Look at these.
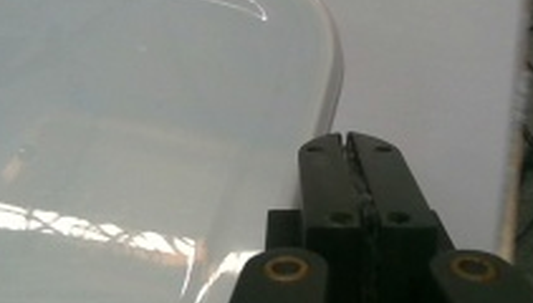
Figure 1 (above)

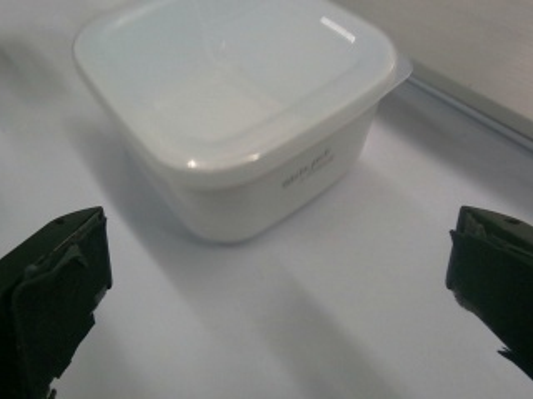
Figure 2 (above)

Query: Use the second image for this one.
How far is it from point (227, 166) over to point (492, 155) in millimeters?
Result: roughly 158mm
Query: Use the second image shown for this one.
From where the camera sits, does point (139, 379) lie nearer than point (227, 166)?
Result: no
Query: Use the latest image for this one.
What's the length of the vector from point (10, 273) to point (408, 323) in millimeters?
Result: roughly 143mm
